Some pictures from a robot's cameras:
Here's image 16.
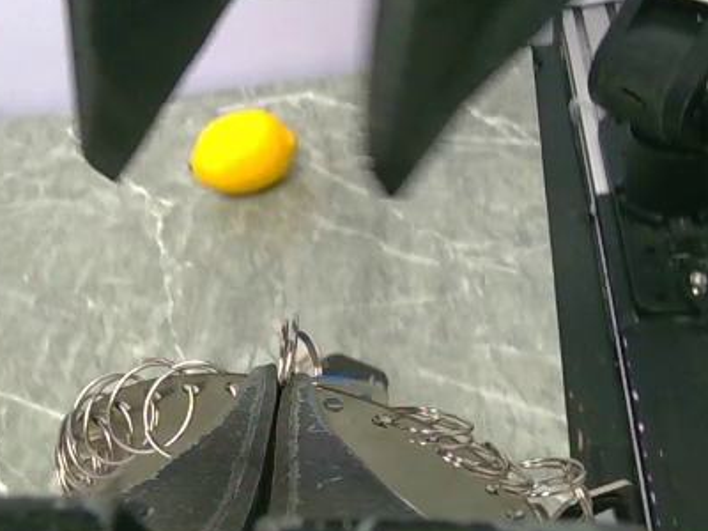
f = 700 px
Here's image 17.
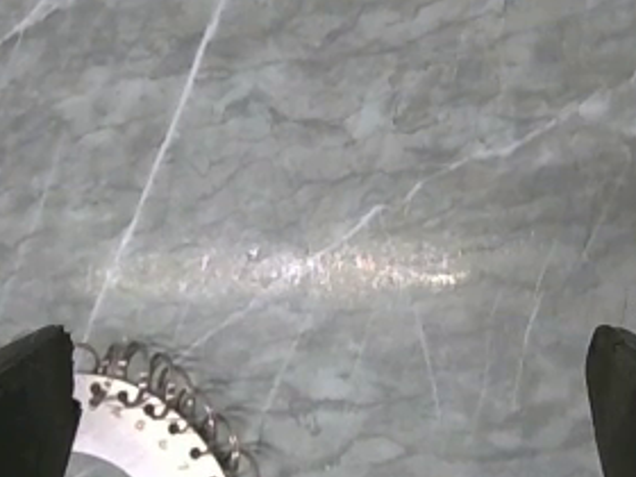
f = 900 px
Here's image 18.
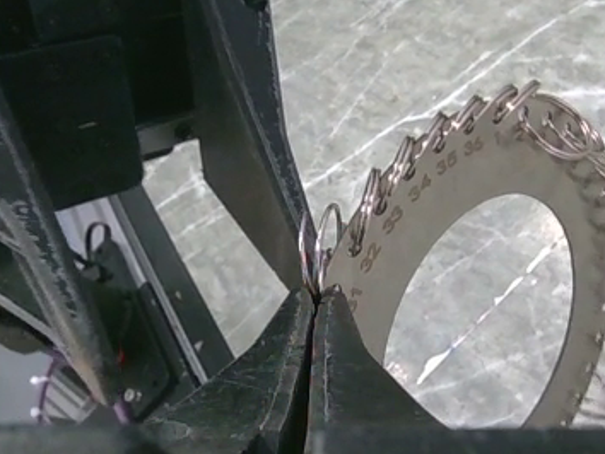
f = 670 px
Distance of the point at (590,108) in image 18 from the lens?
16.1 inches
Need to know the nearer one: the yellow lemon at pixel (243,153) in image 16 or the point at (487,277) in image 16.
the point at (487,277) in image 16
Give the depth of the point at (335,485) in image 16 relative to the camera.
3.3 inches
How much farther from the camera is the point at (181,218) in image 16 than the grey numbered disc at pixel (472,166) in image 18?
16.9 inches
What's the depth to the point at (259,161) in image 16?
22.5 inches
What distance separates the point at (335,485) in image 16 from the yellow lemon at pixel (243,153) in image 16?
19.9 inches
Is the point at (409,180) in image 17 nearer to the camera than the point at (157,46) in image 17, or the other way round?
the point at (409,180) in image 17
